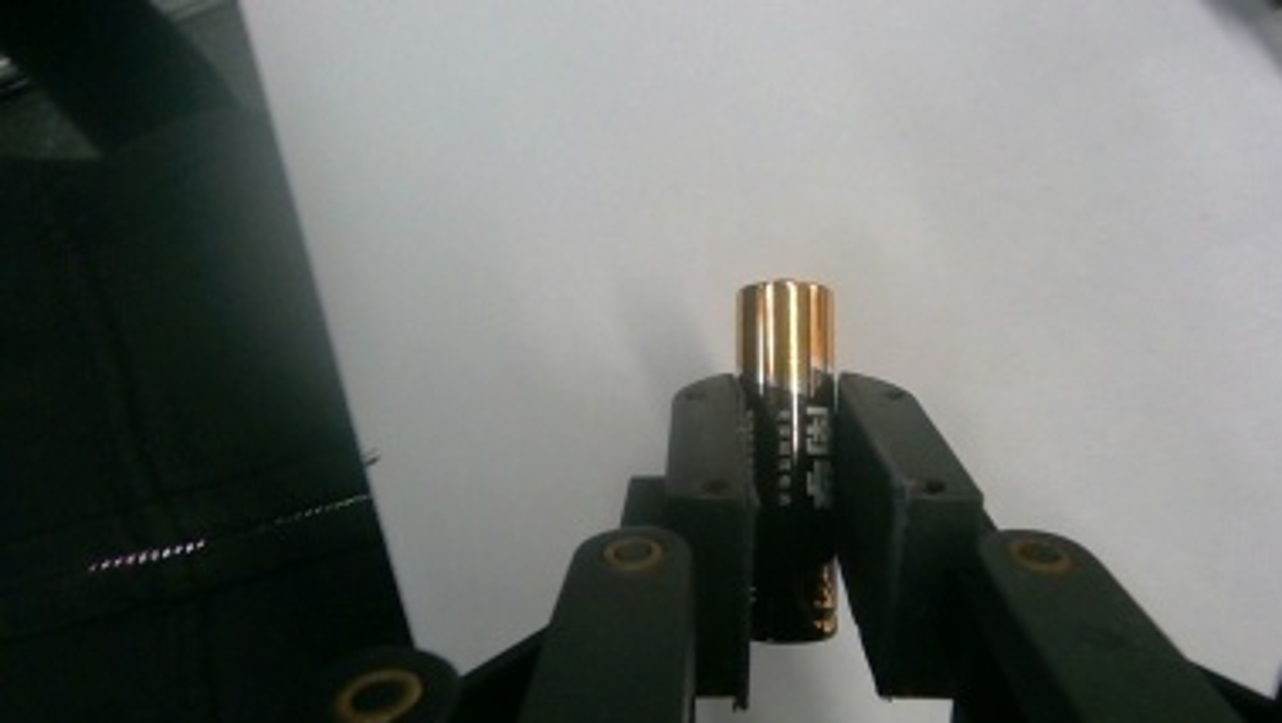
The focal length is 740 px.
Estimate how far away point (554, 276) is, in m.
0.164
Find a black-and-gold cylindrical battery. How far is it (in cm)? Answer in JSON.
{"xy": [785, 307], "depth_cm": 10.8}
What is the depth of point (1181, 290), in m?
0.155
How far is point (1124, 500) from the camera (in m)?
0.145
